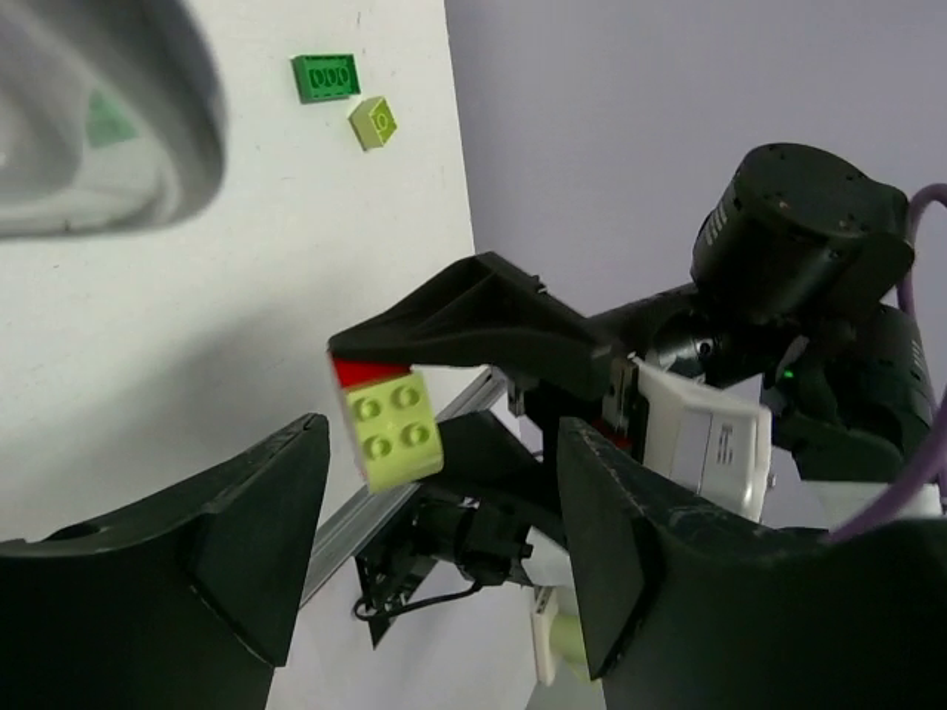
**Moving the green brick at column 327, row 77 away from the photo's centre by pulling: which side is the puller on, left or right?**
left

**If the green brick at column 327, row 77 were moved to exactly where the yellow-green brick at column 395, row 432 is, would it look smaller in the photo?**
no

**If the green brick at column 327, row 77 were moved to exactly where the yellow-green brick at column 395, row 432 is, would it look bigger in the photo?**
yes

